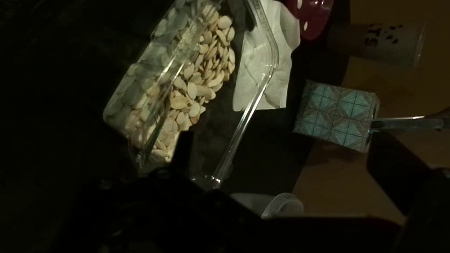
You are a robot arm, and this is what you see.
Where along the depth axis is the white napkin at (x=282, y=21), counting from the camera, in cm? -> 47.5
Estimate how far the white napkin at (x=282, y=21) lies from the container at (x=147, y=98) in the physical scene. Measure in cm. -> 29.2
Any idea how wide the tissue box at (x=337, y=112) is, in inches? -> 5.0
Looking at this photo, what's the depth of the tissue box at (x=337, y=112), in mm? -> 589
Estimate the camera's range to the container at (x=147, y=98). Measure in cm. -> 25.4
